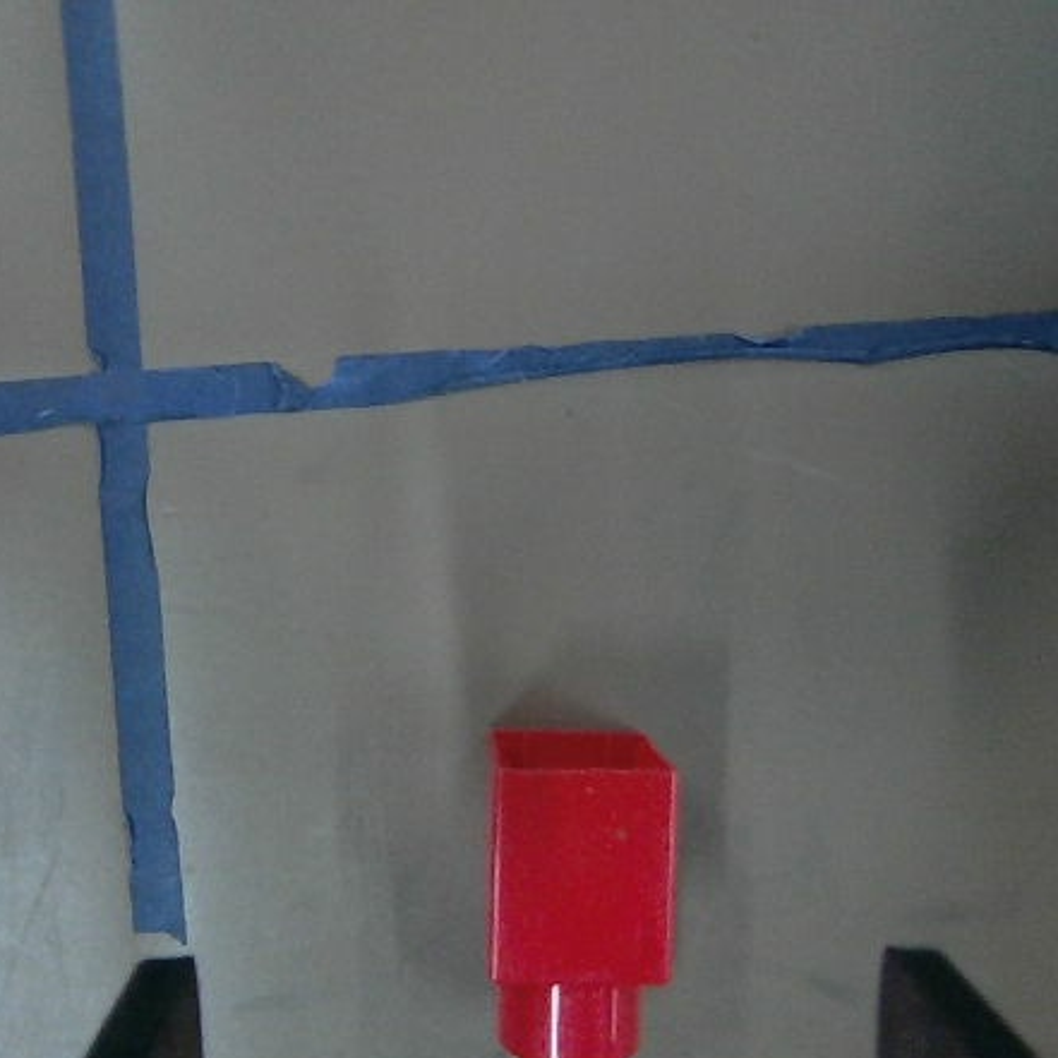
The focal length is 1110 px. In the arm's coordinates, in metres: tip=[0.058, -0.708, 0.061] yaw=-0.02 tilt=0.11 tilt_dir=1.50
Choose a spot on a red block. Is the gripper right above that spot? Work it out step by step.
Red block: at (581, 840)
Where the gripper would land: (524, 930)
Offset right in the picture ~ 0.010 m
Offset up in the picture ~ 0.015 m
Picture right, in the arm's axes = (cos(yaw), sin(yaw)) = (cos(-0.02), sin(-0.02)) = (1.000, -0.020)
Picture up, in the arm's axes = (-sin(yaw), cos(yaw)) = (0.020, 1.000)
Move = offset right * picture right + offset up * picture up = 0.010 * (1.000, -0.020) + 0.015 * (0.020, 1.000) = (0.010, 0.015) m
New position = tip + move = (0.058, -0.708) + (0.010, 0.015) = (0.068, -0.693) m
Length of the move = sqrt(0.010**2 + 0.015**2) = 0.018 m
Lined up (within 0.02 m)? 0.018 < 0.02, so yes
